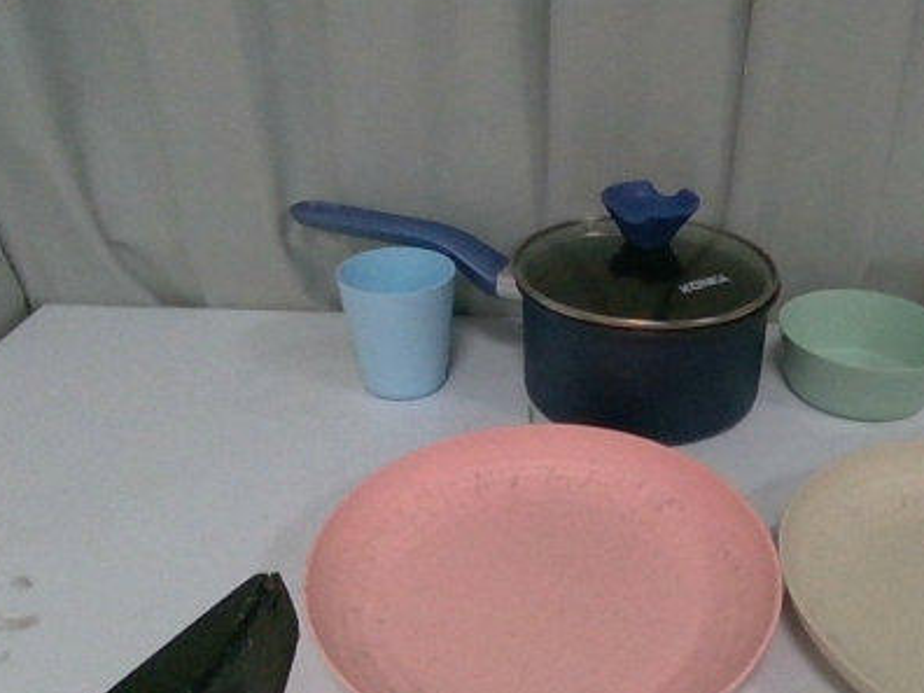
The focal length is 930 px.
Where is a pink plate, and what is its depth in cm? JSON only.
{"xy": [544, 593], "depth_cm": 46.2}
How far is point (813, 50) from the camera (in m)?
0.59
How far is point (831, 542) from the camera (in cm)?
49.1
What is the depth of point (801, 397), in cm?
63.5
